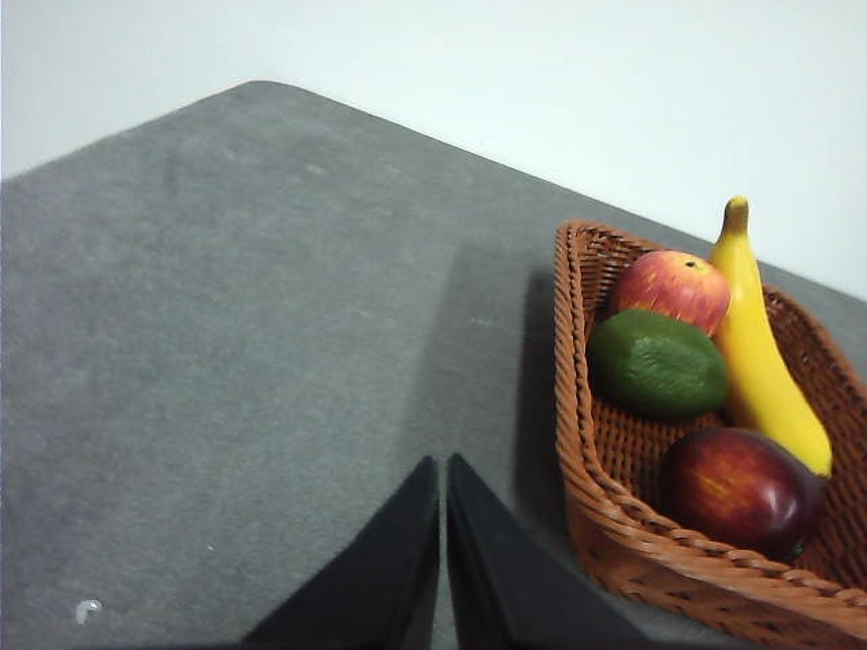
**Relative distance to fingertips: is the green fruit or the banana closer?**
green fruit

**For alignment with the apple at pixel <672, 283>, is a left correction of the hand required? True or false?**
False

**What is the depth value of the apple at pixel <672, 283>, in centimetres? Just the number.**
37.5

